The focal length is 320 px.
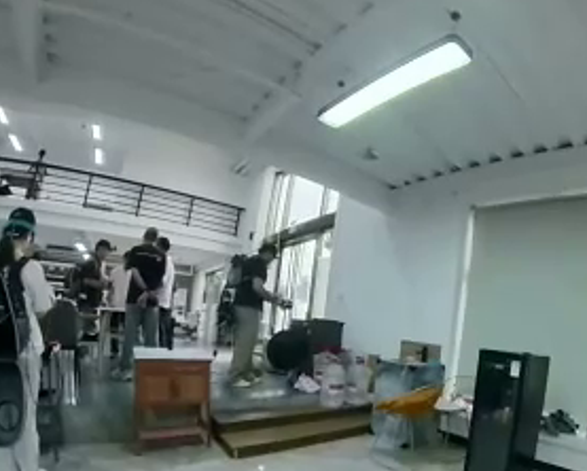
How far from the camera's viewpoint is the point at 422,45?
1936 millimetres

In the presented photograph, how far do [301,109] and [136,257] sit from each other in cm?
246.8

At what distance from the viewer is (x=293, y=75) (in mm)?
2579

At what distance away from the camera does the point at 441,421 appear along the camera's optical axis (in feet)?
8.63

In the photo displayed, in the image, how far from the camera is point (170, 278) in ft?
14.18

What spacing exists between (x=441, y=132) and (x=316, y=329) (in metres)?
2.67

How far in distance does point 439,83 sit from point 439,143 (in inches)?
32.73

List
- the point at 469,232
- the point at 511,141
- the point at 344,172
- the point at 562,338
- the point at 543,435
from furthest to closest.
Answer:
1. the point at 344,172
2. the point at 469,232
3. the point at 511,141
4. the point at 562,338
5. the point at 543,435

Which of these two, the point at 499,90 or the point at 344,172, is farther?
the point at 344,172

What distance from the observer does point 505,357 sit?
5.415 ft

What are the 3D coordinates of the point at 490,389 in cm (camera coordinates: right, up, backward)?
(127.3, -100.0, -167.1)

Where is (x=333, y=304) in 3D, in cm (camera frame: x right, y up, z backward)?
(58.9, -104.8, -495.3)

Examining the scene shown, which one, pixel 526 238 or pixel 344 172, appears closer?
pixel 526 238

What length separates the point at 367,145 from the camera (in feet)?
10.93

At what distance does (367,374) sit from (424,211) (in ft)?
6.98

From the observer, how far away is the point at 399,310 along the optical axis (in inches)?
144.92

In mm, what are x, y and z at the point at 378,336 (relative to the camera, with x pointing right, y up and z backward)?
(1037, -1271, -3895)

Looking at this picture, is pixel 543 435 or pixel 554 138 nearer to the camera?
pixel 543 435

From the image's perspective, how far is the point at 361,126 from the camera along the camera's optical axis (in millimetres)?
3047

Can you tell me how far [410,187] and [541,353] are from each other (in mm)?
2546

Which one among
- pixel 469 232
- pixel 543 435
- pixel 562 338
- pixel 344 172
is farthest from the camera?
pixel 344 172

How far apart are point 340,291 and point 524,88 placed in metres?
3.68

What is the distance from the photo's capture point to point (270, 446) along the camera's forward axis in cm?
241.1
